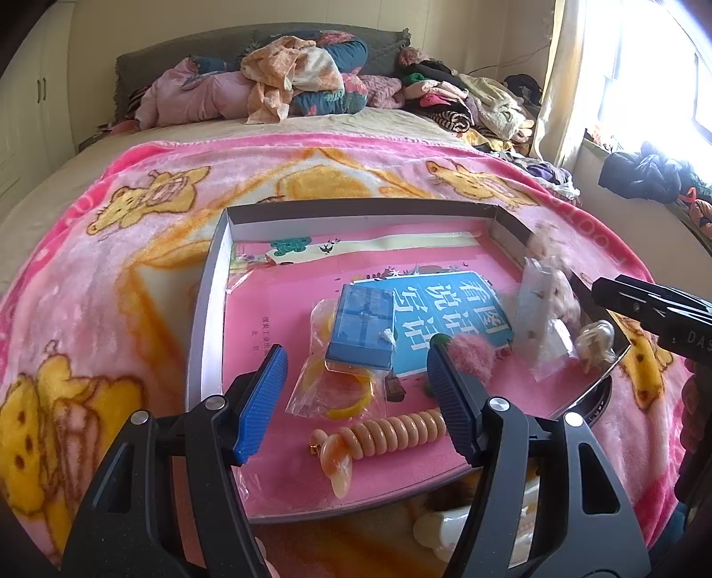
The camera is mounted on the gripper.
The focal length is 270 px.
How far from the small blue box seen at (361, 327) is the shallow cardboard box seen at (209, 285)? Answer: 9.8 cm
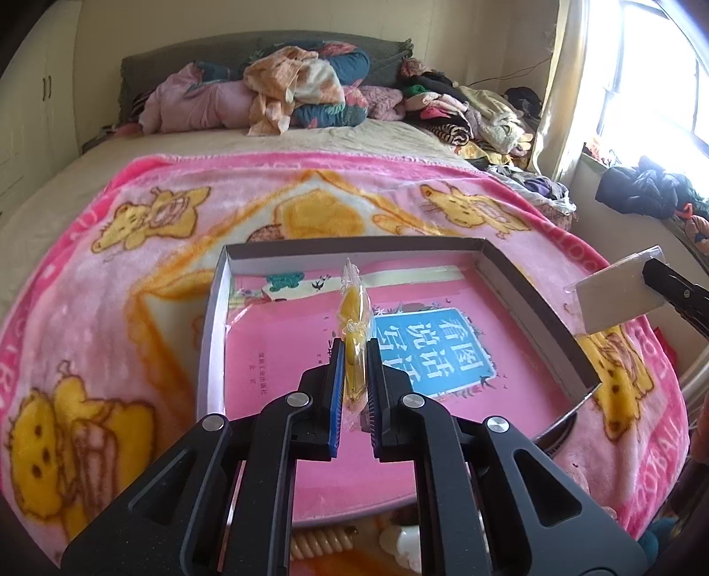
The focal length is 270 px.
How far from the pink bear blanket seen at (133, 275) is the blue label seen at (437, 350)? Answer: 32.3 cm
